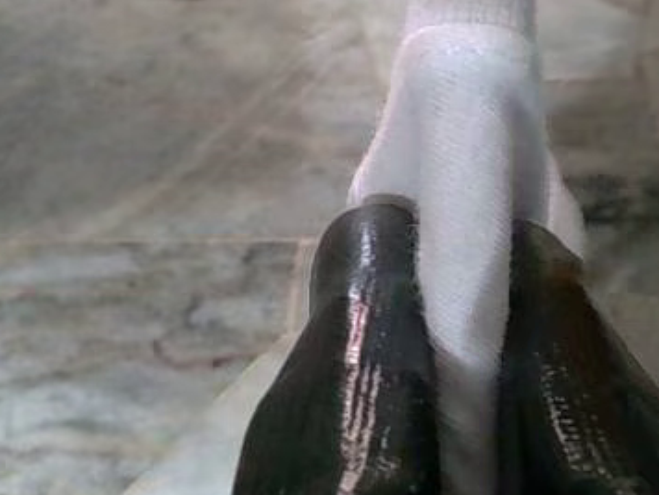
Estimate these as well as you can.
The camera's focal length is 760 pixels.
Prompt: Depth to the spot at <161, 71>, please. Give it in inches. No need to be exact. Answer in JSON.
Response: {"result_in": 32}

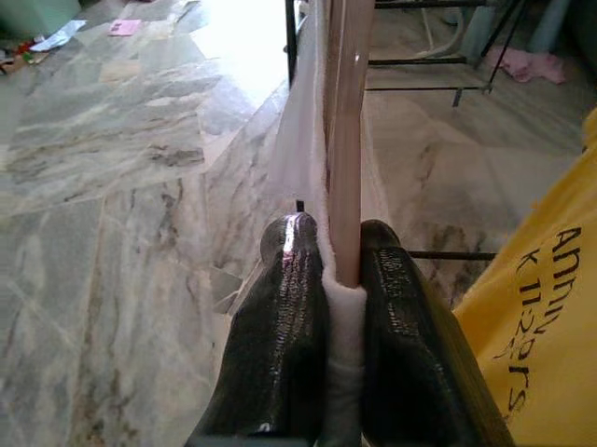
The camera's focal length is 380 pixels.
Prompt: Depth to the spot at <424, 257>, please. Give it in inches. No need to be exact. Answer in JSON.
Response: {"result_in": 36}

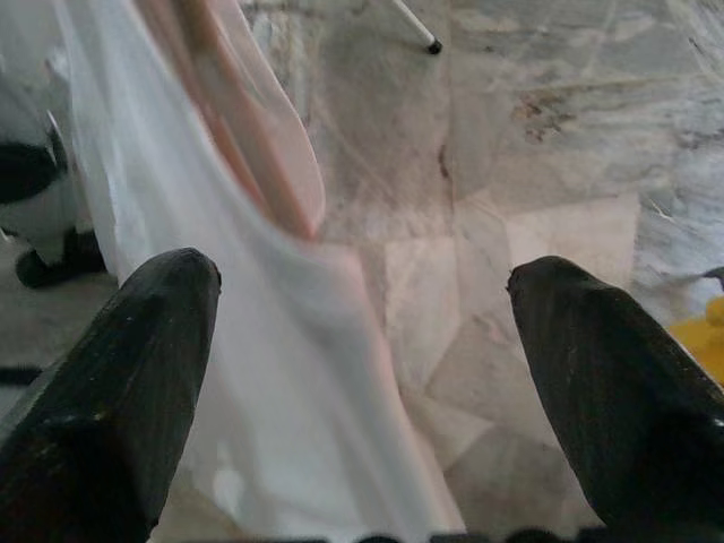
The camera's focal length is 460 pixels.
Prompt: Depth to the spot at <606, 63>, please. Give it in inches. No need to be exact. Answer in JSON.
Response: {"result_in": 47}

